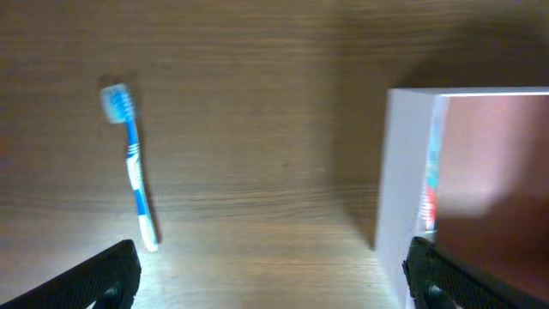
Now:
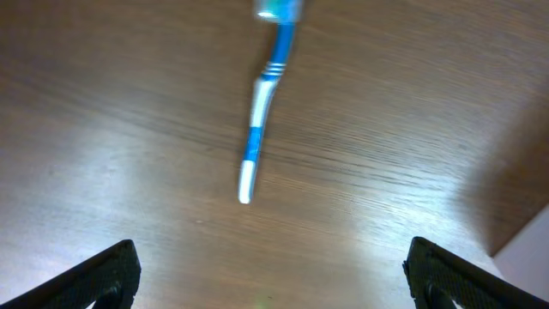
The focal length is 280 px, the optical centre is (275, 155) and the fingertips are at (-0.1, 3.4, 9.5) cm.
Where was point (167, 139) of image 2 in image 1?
[89, 215]
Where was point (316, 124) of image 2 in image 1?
[179, 177]
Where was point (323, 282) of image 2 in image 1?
out of view
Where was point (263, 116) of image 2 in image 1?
[140, 181]
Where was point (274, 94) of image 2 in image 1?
[140, 164]
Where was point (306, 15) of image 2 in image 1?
[142, 112]
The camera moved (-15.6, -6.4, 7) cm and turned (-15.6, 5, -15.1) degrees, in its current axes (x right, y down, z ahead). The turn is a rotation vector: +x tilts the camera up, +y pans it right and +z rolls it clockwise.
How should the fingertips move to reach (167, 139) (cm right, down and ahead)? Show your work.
Match in image 1: (89, 215)
Lens distortion: small
Without the rotation = (89, 215) rotated by (15.6, -5, 15.1) degrees = (51, 83)
Shift in x = 51 - 167 = -116 px
Pixels from centre = 51 - 275 = -224 px
Depth = (focal length · move right - pixels from centre · move ahead) / shift = (280 · (-15.6) - (-224) · 7) / (-116) = (-4368 - (-1568)) / (-116) = -2800 / (-116) = 24.1 cm
Right of the camera = (x - centre x) · depth / focal length = (167 - 275) · 24.1 / 280 = -9.3 cm
Down from the camera = (y - centre y) · depth / focal length = (139 - 155) · 24.1 / 280 = -1.4 cm
Offset = (right, down, depth) - fingertips = (-9.3, -1.4, 24.1) - (-0.1, 3.4, 9.5) = (-9.2, -4.8, 14.6) cm
Would the fingertips close on that exact spot? no
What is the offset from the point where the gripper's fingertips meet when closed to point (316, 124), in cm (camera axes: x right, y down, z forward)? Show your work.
Match in image 1: (179, 177)
Lens distortion: small
Without the rotation = (179, 177) rotated by (15.6, -5, 15.1) degrees = (155, 69)
Shift in x = 155 - 316 = -161 px
Pixels from centre = 155 - 275 = -120 px
Depth = (focal length · move right - pixels from centre · move ahead) / shift = (280 · (-15.6) - (-120) · 7) / (-161) = (-4368 - (-840)) / (-161) = -3528 / (-161) = 21.9 cm
Right of the camera = (x - centre x) · depth / focal length = (316 - 275) · 21.9 / 280 = 3.2 cm
Down from the camera = (y - centre y) · depth / focal length = (124 - 155) · 21.9 / 280 = -2.4 cm
Offset = (right, down, depth) - fingertips = (3.2, -2.4, 21.9) - (-0.1, 3.4, 9.5) = (3.3, -5.8, 12.4) cm
Would the fingertips close on that exact spot? no
